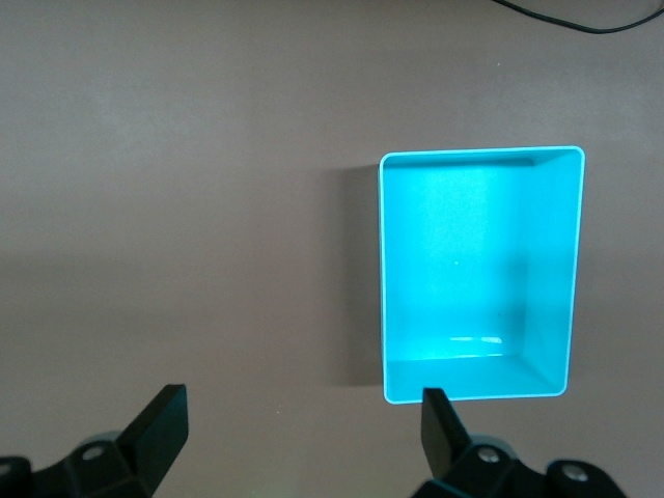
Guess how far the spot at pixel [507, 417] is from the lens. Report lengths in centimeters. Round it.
65 cm
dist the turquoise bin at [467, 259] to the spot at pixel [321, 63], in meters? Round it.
0.35 m
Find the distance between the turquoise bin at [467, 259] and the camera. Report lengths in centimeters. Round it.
60 cm
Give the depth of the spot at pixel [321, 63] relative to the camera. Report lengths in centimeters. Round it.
54 cm
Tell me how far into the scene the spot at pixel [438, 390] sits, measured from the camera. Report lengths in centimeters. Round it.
14 cm
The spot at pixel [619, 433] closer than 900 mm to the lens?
yes
